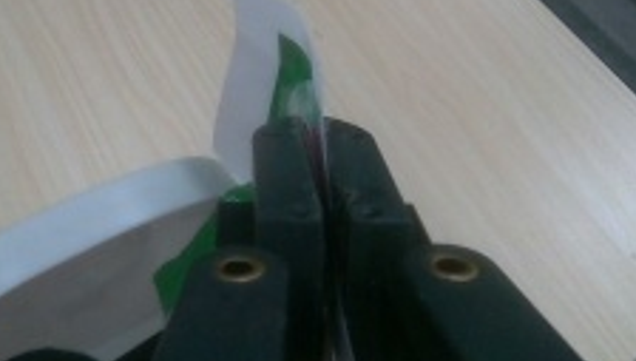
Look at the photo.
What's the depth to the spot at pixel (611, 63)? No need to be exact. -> approximately 60 in
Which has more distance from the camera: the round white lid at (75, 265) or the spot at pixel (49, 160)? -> the spot at pixel (49, 160)
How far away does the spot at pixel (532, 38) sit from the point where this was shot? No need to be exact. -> approximately 19 in
